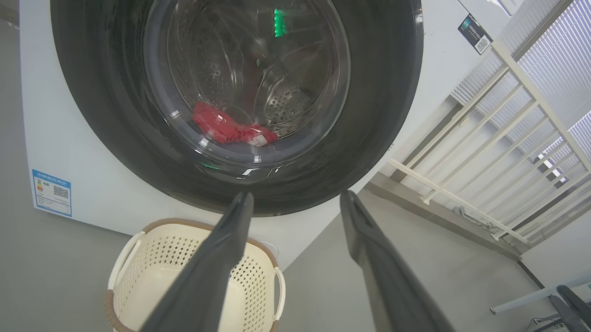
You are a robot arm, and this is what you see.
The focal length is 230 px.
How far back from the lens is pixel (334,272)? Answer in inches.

30.3 in

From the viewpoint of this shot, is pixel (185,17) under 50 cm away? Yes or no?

yes

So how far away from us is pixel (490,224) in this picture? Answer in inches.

75.5 in

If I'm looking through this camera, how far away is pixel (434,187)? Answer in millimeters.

1644 mm

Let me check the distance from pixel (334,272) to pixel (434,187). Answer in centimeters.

126.1 cm

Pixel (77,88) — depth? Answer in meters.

0.288 m

